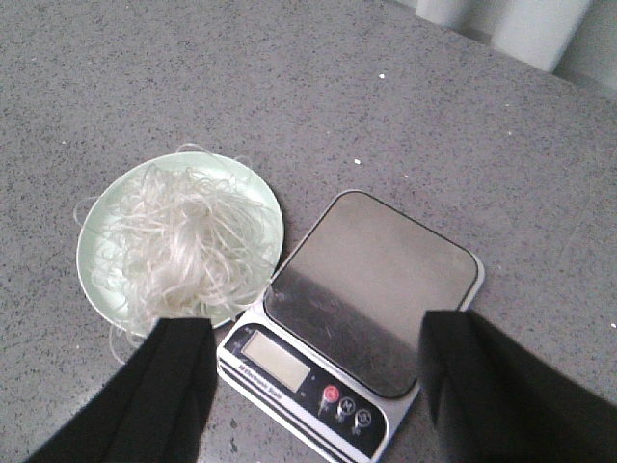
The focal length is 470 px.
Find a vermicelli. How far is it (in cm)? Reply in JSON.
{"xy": [188, 241], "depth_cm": 37.3}
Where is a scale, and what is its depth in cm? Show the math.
Position in the image: (377, 280)
Endpoints: (285, 427), (406, 217)
Span in the image = √((406 - 285)² + (427 - 217)²) = 242 px
Real span ≈ 19.6 cm
Depth = focal length · real span / span in the image = 470 · 19.6 / 242 = 38.1 cm
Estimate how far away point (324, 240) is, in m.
0.406
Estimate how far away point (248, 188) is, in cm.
45.7
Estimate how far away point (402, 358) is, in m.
0.362
